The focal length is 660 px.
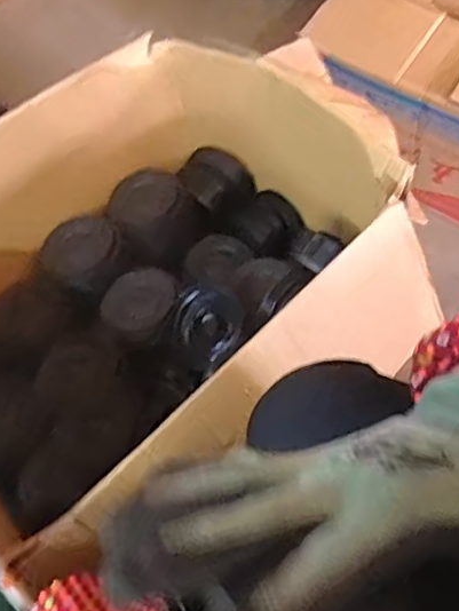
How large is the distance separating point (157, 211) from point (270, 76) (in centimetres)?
31.4

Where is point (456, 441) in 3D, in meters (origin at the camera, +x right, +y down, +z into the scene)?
(0.097, 0.057, 0.266)

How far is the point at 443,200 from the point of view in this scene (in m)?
1.56

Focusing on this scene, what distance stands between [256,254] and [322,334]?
329mm

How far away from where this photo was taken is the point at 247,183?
1123 mm

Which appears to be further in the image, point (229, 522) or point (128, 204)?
point (128, 204)

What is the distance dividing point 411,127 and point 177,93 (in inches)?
24.27

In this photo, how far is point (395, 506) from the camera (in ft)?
0.76

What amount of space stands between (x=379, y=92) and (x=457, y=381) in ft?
4.05

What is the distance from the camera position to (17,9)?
2259 millimetres

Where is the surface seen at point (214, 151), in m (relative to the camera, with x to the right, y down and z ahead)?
(-0.017, -0.257, 1.112)

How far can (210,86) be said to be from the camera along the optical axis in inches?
39.32

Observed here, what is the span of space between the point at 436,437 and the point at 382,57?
144.6 centimetres

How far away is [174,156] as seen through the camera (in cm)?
113.3

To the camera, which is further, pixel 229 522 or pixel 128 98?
pixel 128 98

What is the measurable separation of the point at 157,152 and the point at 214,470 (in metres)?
0.93

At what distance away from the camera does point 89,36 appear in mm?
2333

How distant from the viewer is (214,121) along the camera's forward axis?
1.06 meters

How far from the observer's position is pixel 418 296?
2.714 ft

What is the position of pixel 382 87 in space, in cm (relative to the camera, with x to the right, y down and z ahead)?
(33.7, -47.0, 138.6)
